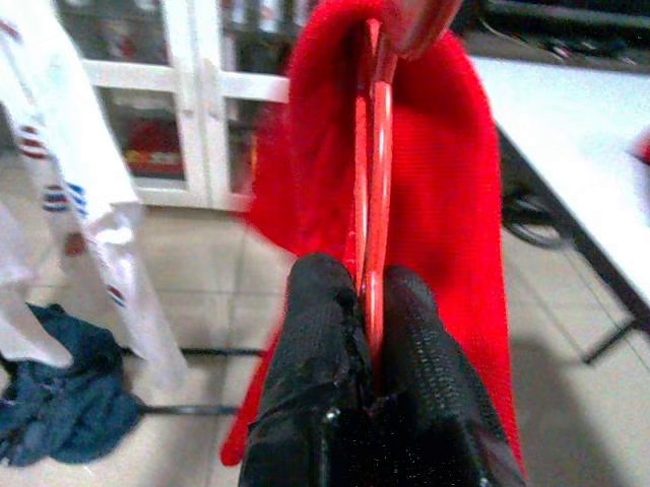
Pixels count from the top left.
> In three-dimensional space, how far apart are the surface at (420, 282) and the surface at (541, 178)? [cm]
30.5
> The surface at (541, 178) is how far from the camera? [cm]
33.6
> How much is the distance from the surface at (323, 343) to the surface at (100, 116)? [cm]
41.0
> What is the depth value of the surface at (323, 343)? [cm]
6.1
> distance the surface at (90, 449) and the surface at (319, 36)
[cm]
92.8
> whether the surface at (420, 282) is farther from the viewer than the surface at (90, 449)
Nope.
> The surface at (187, 60): less than 200 centimetres from camera?
Yep.
